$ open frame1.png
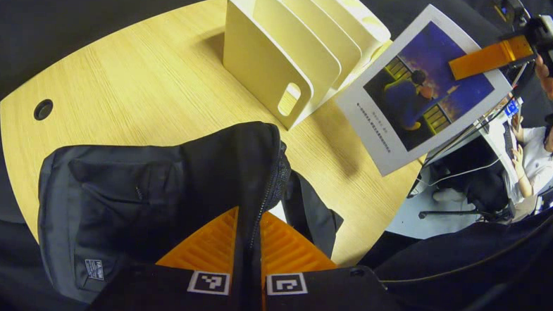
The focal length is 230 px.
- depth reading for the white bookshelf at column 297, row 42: 35.9 cm
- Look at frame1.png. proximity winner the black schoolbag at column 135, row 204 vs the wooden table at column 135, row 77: The black schoolbag
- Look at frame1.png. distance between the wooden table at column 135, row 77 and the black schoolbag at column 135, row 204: 29.7 cm
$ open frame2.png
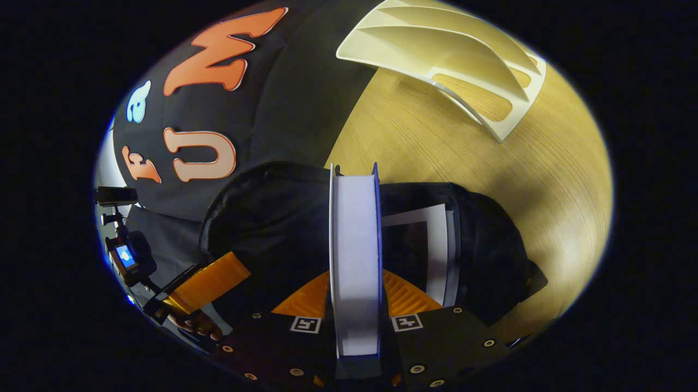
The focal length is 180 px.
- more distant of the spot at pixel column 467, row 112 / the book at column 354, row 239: The spot at pixel column 467, row 112
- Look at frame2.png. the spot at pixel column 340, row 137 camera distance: 60.8 cm
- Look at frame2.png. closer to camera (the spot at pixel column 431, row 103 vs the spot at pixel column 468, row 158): The spot at pixel column 468, row 158
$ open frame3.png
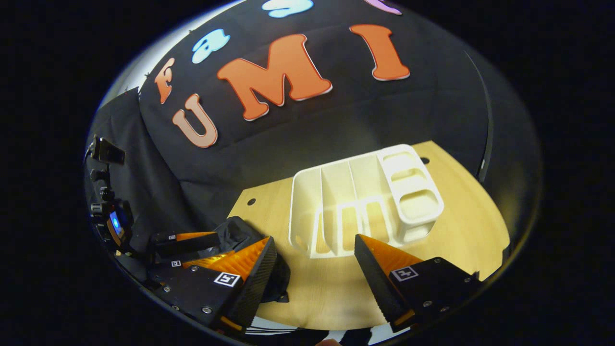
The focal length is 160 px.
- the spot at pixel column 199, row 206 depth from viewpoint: 94.0 cm
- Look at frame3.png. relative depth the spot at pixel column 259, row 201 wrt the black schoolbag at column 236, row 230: 23.9 cm
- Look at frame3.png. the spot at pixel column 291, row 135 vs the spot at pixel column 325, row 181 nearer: The spot at pixel column 325, row 181
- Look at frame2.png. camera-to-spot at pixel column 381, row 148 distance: 37.4 cm
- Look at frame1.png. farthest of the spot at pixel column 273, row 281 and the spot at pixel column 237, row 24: The spot at pixel column 237, row 24
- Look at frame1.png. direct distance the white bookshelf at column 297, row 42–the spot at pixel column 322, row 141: 21.8 cm
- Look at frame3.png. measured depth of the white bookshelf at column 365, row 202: 47.5 cm
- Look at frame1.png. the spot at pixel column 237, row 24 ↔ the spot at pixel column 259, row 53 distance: 6.9 cm
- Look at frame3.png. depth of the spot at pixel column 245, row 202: 80.4 cm
